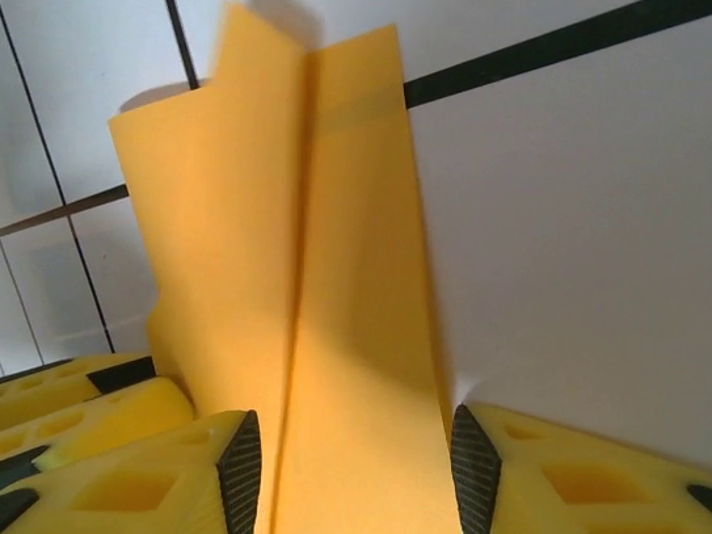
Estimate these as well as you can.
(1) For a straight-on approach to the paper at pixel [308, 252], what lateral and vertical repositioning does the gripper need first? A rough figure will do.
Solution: Just 1 cm to the left and 2 cm up.
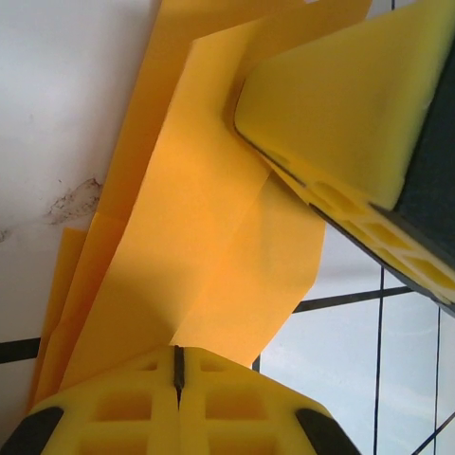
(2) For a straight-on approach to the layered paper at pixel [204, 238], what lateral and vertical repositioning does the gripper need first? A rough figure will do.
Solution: Just 1 cm to the right and 3 cm up.
